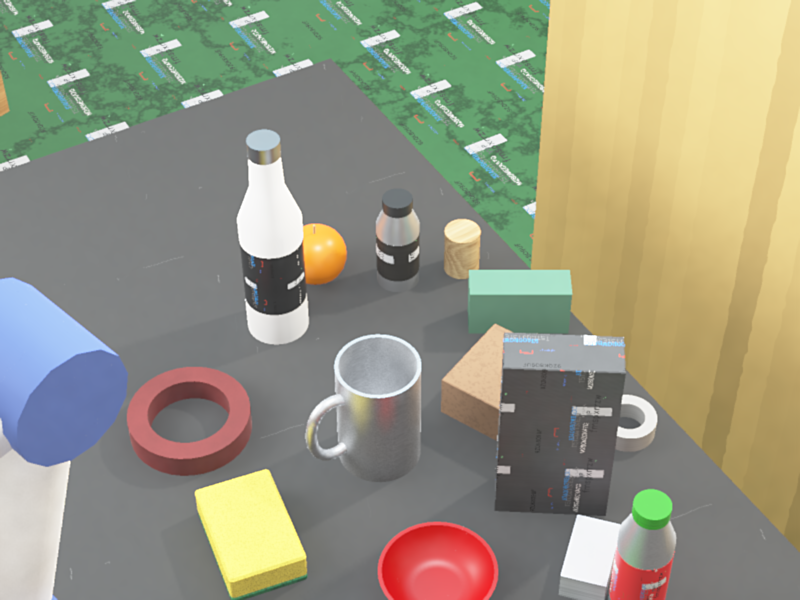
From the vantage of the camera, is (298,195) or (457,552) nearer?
(457,552)

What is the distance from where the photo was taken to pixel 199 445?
1402 mm

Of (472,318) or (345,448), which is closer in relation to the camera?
(345,448)

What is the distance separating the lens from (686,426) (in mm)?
2112

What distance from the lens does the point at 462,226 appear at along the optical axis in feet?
5.16

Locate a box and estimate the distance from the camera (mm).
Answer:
(558,422), 1289 mm

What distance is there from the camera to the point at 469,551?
132.7cm

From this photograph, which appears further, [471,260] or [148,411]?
[471,260]

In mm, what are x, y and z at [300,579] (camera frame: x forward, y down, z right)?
(1321, 238, -85)

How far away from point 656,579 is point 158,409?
0.50m

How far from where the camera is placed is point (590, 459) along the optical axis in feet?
4.33

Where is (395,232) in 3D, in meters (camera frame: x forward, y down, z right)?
(1.524, -0.066, -0.004)

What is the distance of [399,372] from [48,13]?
2.06m

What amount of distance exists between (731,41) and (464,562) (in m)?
0.71

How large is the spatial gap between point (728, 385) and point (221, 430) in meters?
0.81

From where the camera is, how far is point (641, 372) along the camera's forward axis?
2168 mm

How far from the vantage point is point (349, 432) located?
4.492 ft

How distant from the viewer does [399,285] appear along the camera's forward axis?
61.87 inches
